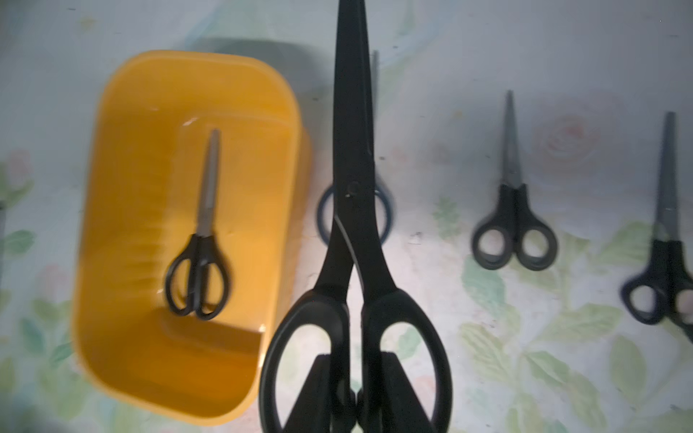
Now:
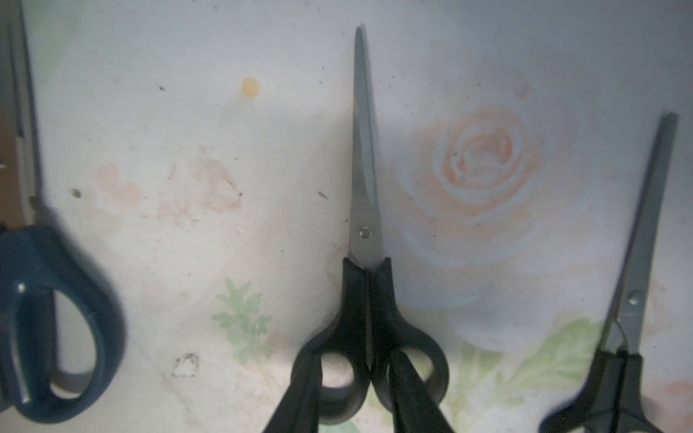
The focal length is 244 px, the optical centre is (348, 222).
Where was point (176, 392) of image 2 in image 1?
[410, 252]
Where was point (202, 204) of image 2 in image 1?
[432, 161]
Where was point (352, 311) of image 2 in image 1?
[505, 208]
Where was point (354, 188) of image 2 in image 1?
[503, 153]
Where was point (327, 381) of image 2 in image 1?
[487, 250]
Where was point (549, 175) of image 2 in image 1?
[605, 144]
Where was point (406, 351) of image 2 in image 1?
[535, 231]
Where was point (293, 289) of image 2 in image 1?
[472, 201]
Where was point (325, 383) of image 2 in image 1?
[486, 251]
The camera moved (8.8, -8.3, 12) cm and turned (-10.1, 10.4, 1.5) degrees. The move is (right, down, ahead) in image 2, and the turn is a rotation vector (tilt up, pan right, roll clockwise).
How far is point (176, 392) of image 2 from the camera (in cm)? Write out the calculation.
Same point in image 1: (410, 252)
Lens distortion: small, but non-square pixels can throw off triangulation
Depth ≈ 10.4 cm
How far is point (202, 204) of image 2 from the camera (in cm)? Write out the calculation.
Same point in image 1: (432, 161)
Lens distortion: small
Corrected for the turn = (432, 161) rotated by (10.1, -10.4, -1.5) degrees = (386, 115)
Shift in x = 386 − 202 = 184 px
Pixels from centre = 386 − 348 = 38 px
Depth = (focal length × move right − pixels from centre × move ahead) ÷ shift = (244 × 8.8 − 38 × 12) ÷ 184 = (2147.2 − 456) ÷ 184 = 1691.2 ÷ 184 = 9.2 cm
